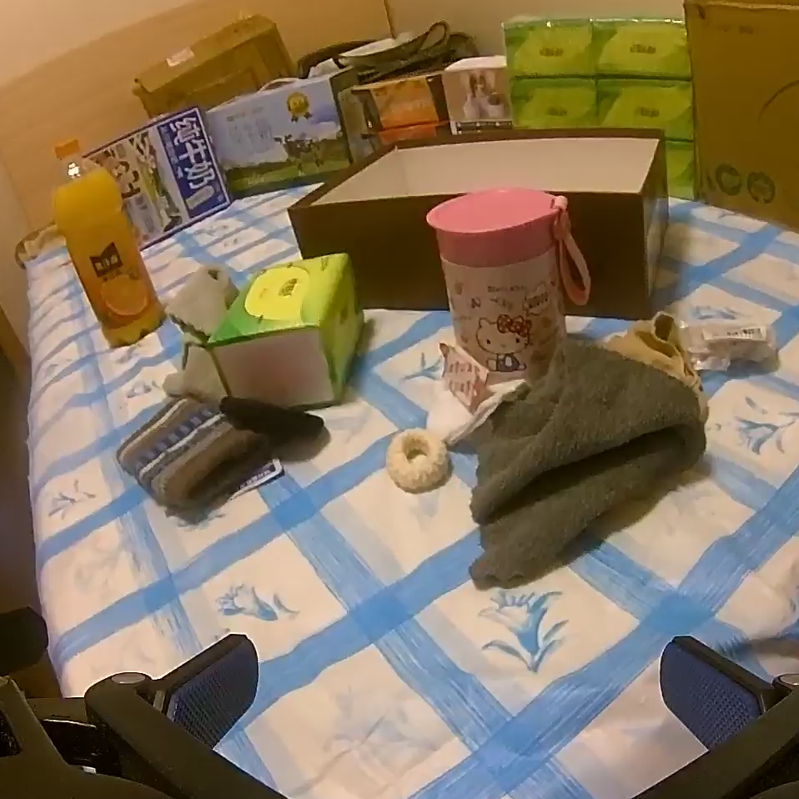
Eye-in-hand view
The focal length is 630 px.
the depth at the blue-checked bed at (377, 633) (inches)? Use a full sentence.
The blue-checked bed at (377, 633) sits 13.1 in from the camera.
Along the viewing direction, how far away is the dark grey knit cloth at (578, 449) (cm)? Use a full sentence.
Looking through the camera, the dark grey knit cloth at (578, 449) is about 34.1 cm away.
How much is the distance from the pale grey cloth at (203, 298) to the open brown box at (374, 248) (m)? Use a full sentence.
Taking depth into account, the pale grey cloth at (203, 298) and the open brown box at (374, 248) are 0.167 m apart.
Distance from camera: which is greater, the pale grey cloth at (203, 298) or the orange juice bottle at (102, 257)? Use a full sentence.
Out of the pale grey cloth at (203, 298) and the orange juice bottle at (102, 257), the one further from the camera is the orange juice bottle.
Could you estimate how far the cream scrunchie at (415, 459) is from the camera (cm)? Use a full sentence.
The cream scrunchie at (415, 459) is at a depth of 42.9 cm.
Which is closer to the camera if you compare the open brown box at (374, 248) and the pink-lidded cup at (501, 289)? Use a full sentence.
Checking the open brown box at (374, 248) against the pink-lidded cup at (501, 289), the one with less depth is the pink-lidded cup.
